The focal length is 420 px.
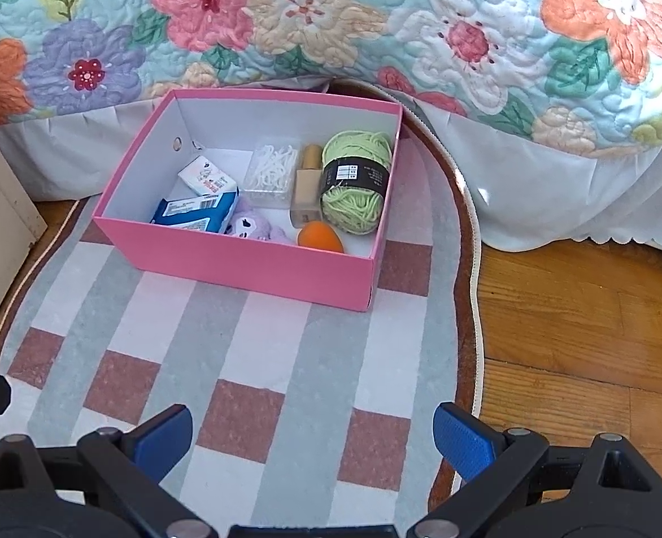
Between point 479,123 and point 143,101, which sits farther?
point 143,101

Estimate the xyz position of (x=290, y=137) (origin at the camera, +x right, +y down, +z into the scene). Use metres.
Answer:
(-0.049, -0.164, 0.506)

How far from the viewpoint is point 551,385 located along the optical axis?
38.4cm

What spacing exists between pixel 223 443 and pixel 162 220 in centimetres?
26.9

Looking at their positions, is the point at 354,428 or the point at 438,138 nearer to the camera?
the point at 354,428

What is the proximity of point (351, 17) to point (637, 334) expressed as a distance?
1.581ft

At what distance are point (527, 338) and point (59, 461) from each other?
442 millimetres

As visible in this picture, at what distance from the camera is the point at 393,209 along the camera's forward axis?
489 mm

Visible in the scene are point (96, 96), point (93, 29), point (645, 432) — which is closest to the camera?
point (645, 432)

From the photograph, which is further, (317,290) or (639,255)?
(639,255)

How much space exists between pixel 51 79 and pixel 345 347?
19.24 inches

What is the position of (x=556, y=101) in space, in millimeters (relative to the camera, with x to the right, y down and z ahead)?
(202, -155, 319)

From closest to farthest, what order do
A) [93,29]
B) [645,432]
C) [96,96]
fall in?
[645,432]
[93,29]
[96,96]

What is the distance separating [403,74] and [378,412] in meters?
0.33

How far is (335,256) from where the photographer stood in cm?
34.1

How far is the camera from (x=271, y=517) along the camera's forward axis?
0.31 m

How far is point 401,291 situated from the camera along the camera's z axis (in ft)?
1.46

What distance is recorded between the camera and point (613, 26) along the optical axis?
0.25m

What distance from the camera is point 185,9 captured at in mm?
420

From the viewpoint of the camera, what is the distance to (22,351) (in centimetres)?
39.3

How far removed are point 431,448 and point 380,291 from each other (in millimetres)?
171

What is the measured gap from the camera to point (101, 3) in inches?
14.77

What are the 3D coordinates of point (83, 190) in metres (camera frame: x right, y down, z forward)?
(-0.355, -0.123, 0.527)
